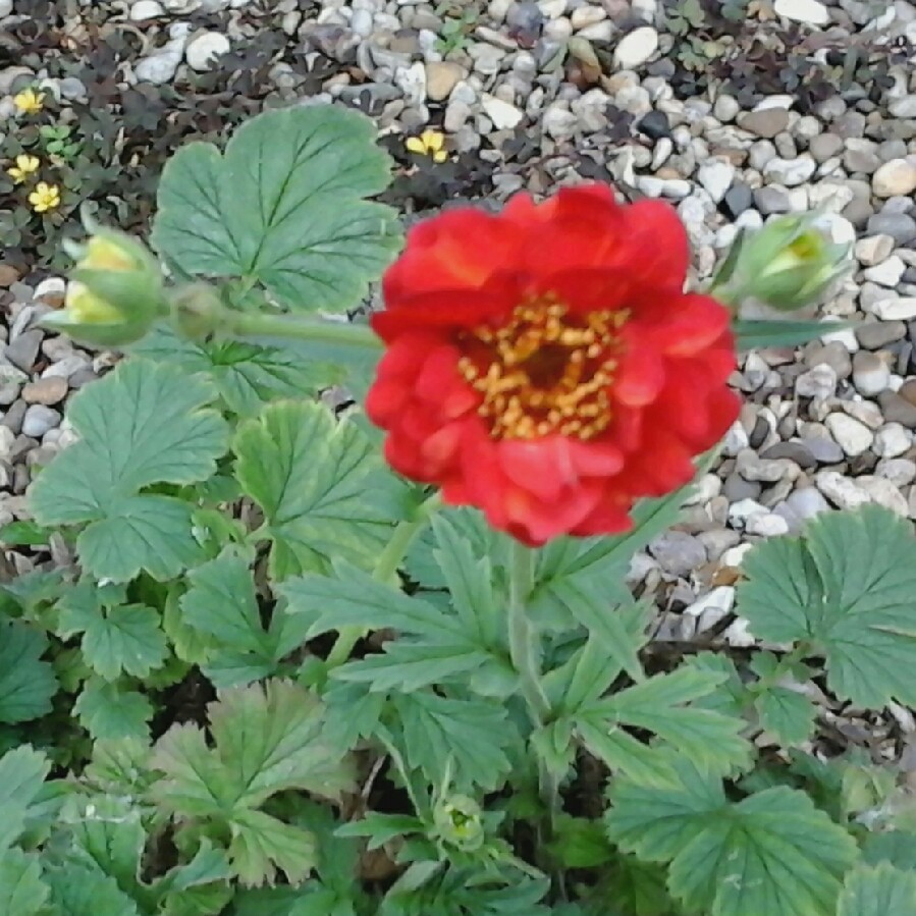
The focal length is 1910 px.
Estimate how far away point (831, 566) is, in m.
0.350
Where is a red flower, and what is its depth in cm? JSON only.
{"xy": [550, 362], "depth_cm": 24.5}
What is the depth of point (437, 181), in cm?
47.8
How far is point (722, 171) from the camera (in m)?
0.486
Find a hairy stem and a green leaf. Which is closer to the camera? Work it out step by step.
Hairy stem: at (529, 666), depth ≈ 29.3 cm
Green leaf: at (282, 207), depth ≈ 36.2 cm
Compare the depths: 29.3 < 36.2
Answer: hairy stem
